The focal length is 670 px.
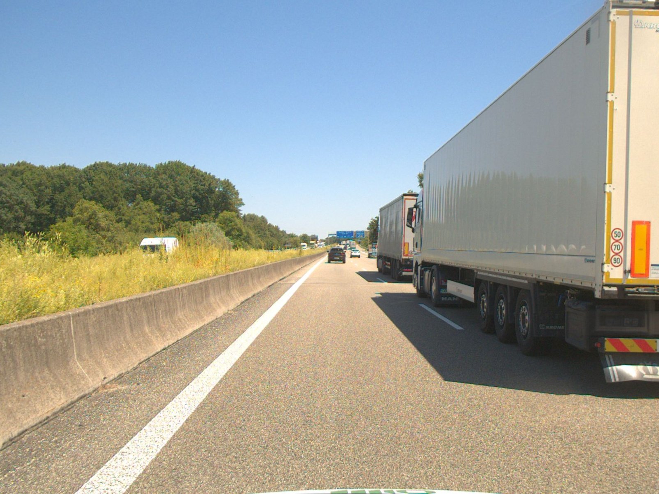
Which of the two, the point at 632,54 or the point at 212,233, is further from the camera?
the point at 212,233

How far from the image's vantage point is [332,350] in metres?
10.1

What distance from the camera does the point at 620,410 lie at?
6.30 metres

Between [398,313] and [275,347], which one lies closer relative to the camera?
[275,347]

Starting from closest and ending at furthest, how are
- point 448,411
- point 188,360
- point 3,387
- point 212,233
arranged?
point 3,387 → point 448,411 → point 188,360 → point 212,233

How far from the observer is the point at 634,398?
22.1 feet

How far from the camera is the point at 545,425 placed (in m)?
5.86

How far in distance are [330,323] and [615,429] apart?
8357mm

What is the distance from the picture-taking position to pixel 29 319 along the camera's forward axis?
21.9 feet

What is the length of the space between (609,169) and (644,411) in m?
2.35

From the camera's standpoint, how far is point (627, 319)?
647 cm

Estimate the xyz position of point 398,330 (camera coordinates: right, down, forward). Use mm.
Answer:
(1304, 1510, 12549)

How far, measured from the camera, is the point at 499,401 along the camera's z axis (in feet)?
22.0

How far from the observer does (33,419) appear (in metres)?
5.56

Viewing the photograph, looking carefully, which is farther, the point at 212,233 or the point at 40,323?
the point at 212,233

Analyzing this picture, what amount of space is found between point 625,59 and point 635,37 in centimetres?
24

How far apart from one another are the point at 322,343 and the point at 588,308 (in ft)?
13.9

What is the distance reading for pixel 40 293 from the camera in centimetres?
722

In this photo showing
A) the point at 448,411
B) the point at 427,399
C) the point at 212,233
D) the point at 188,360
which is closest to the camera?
the point at 448,411

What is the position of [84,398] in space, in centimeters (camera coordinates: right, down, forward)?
(-241, 142, 662)

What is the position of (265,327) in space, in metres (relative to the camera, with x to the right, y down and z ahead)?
(-1.24, 1.48, 12.96)

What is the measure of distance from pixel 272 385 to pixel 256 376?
645 millimetres

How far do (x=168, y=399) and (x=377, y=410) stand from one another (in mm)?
2132
